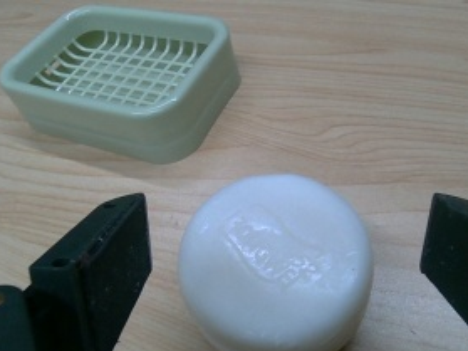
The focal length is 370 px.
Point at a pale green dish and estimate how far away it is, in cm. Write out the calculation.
Position in the image: (119, 83)
Opposite edges: (3, 69), (231, 95)
Size in pixels = sqrt((231 - 3)^2 + (95 - 69)^2) = 229 px
Actual size: about 13.0 cm
Depth = focal length * actual size / size in pixels = 370 * 13.0 / 229 = 21.0 cm
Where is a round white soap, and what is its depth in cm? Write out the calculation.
Position in the image: (277, 256)
Opposite edges: (180, 272), (371, 272)
Size in pixels = 371 - 180 = 191 px
Actual size: about 6.0 cm
Depth = focal length * actual size / size in pixels = 370 * 6.0 / 191 = 11.6 cm
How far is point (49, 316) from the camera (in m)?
0.063
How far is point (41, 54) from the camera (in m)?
0.219
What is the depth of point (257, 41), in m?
0.246
